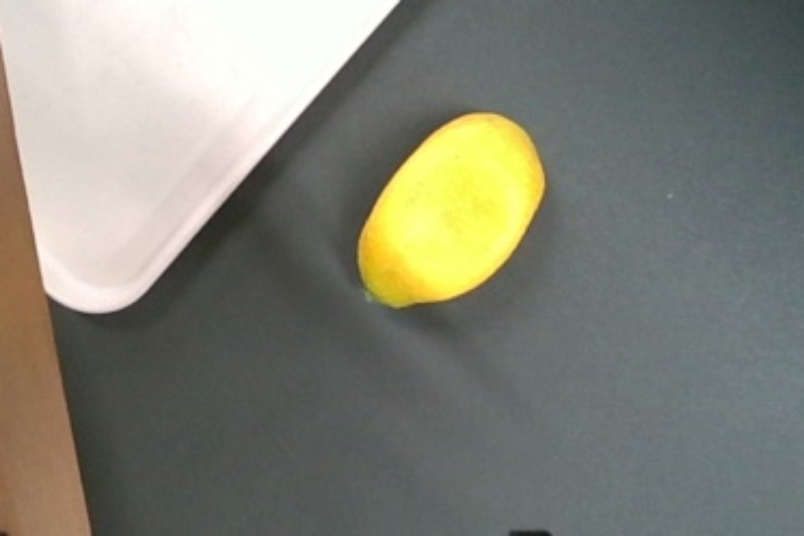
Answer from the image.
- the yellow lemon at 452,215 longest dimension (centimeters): 9
